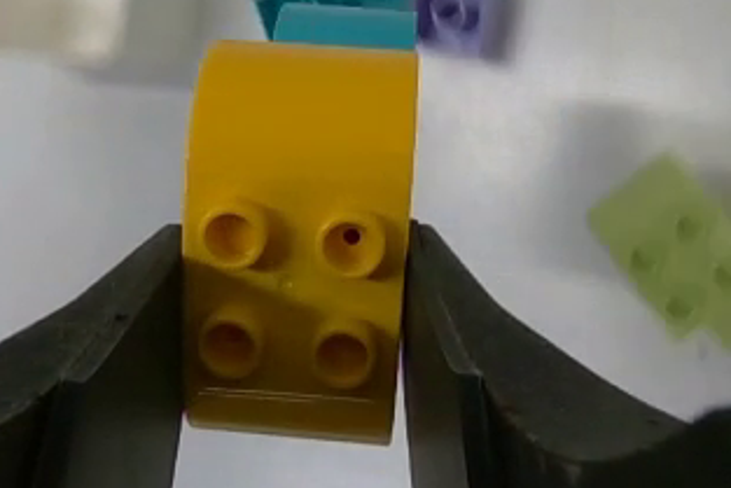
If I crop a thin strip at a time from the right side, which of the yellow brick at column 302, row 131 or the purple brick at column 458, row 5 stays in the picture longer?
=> The yellow brick.
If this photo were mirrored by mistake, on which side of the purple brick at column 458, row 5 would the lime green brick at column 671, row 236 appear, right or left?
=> Left.
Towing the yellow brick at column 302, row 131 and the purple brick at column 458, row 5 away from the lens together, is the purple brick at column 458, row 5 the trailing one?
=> No.
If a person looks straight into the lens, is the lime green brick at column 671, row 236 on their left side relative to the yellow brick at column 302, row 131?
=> Yes.
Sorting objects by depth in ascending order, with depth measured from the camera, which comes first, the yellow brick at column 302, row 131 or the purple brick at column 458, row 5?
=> The yellow brick.
